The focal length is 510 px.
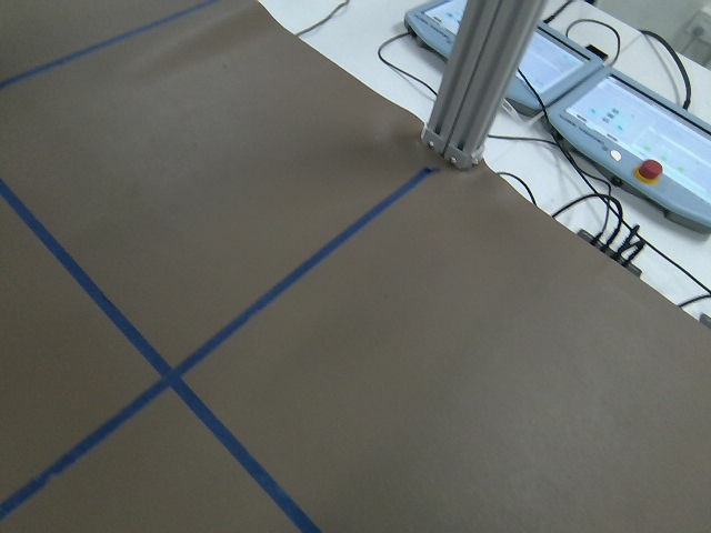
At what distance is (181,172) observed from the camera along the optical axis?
531mm

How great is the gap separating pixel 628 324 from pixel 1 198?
61.2 centimetres

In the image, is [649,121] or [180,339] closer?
[180,339]

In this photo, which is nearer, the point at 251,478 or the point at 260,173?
the point at 251,478

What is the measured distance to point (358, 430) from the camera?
40.8 cm

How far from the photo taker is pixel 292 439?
397 millimetres

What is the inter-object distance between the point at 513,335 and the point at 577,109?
494 mm

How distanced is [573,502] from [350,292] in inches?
9.81

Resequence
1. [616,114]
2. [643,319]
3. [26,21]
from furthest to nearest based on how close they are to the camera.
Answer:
1. [616,114]
2. [26,21]
3. [643,319]

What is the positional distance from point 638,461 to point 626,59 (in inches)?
31.66

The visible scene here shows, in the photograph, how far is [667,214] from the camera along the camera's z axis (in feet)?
2.402

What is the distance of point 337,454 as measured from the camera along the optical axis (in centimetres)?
39.5

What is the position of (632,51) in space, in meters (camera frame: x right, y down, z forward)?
(0.523, -0.404, 0.970)

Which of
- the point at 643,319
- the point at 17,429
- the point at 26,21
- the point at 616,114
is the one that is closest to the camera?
the point at 17,429

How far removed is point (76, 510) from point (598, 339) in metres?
0.452

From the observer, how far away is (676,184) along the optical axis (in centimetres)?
73.4

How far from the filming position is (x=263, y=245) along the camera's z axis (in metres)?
0.494

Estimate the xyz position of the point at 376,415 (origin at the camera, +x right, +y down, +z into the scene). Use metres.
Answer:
(0.016, 0.122, 0.416)

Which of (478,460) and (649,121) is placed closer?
(478,460)

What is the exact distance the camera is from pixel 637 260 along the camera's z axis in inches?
26.65

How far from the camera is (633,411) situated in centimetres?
44.8

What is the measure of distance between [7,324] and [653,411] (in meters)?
0.553

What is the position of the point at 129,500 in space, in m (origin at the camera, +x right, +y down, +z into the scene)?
(-0.159, 0.165, 0.359)
